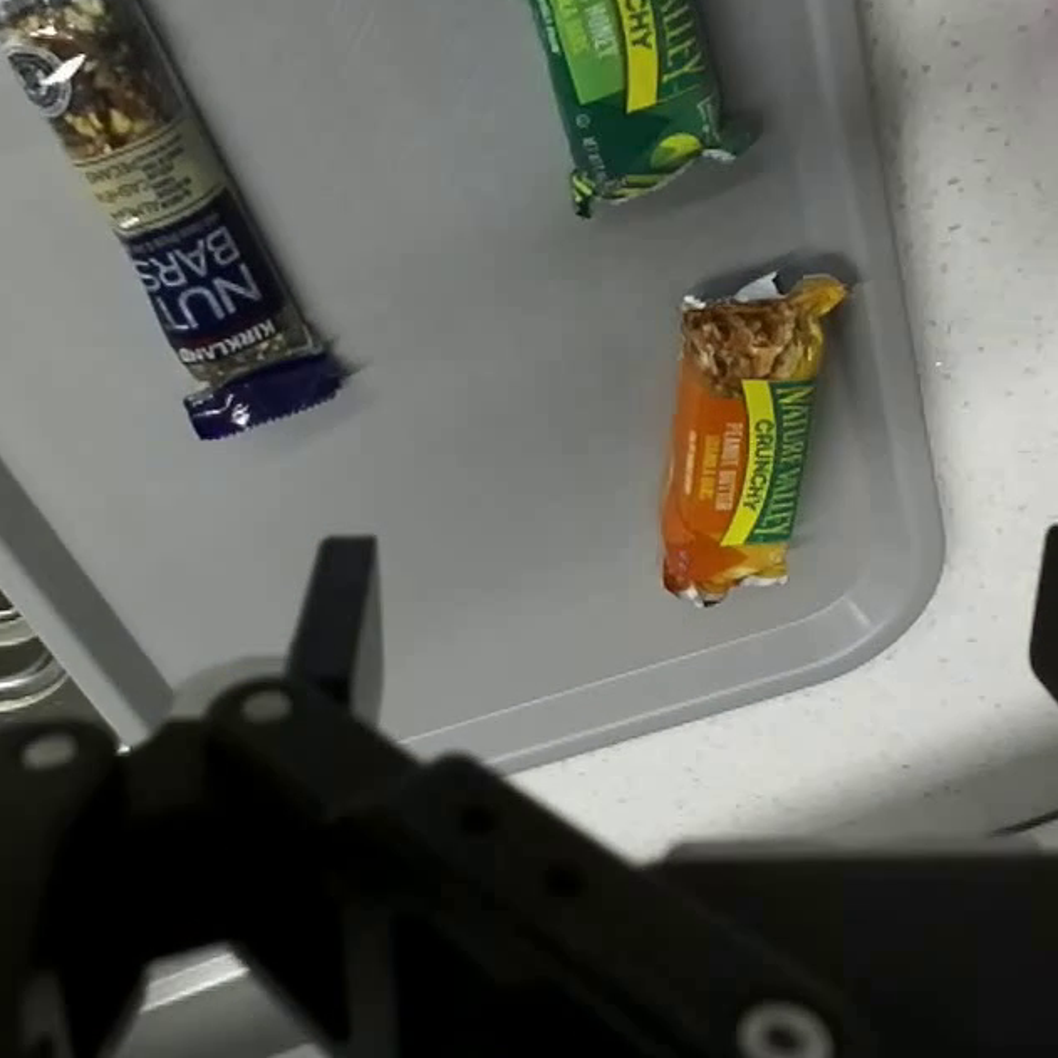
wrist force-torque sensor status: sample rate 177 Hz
Input: How wide is the orange bar at <745, 436> from the gripper's point of view? A rough figure will do.
Output: 0.04 m
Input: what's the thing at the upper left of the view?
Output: a Kirkland nut bar
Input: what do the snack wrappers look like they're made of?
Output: thin plastic film
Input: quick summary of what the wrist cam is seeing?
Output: Three wrapped snack bars sit on a gray tray on a speckled white counter, with dark gripper parts in the foreground.
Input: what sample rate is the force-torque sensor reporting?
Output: 177 Hz
